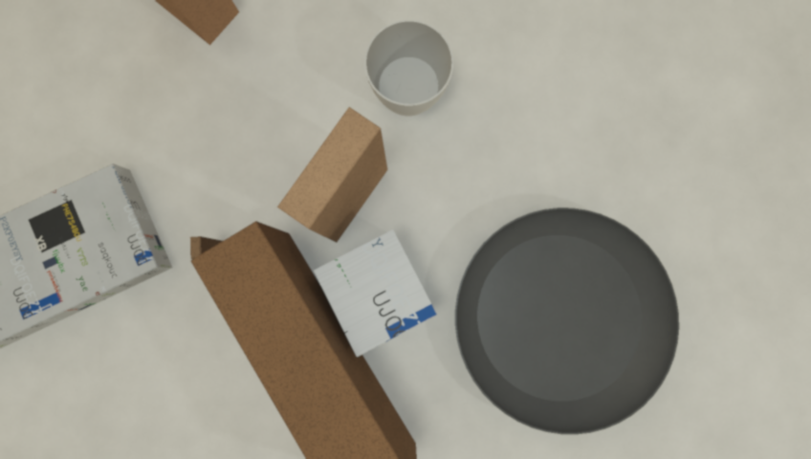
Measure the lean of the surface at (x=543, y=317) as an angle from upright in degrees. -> ~90°
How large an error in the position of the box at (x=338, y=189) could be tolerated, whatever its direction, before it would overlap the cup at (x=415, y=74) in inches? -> ~1.4 in
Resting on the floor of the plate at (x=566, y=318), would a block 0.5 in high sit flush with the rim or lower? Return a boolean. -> true
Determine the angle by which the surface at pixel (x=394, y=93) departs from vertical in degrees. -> ~90°
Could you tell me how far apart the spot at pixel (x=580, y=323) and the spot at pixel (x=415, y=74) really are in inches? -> ~9.6 in
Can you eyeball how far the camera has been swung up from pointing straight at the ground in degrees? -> ~5°
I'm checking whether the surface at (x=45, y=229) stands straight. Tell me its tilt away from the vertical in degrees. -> ~90°
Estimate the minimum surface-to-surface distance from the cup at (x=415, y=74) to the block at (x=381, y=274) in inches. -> ~3.7 in
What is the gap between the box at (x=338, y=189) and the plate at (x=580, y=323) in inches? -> ~3.8 in
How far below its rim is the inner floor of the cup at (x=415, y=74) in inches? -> ~1.8 in
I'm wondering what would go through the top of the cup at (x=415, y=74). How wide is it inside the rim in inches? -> ~2.5 in
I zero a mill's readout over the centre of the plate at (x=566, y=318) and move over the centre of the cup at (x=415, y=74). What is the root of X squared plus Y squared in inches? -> ~8.9 in
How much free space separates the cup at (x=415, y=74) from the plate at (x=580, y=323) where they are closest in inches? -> ~4.3 in
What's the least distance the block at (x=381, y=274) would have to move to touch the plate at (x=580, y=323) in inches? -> ~0.6 in
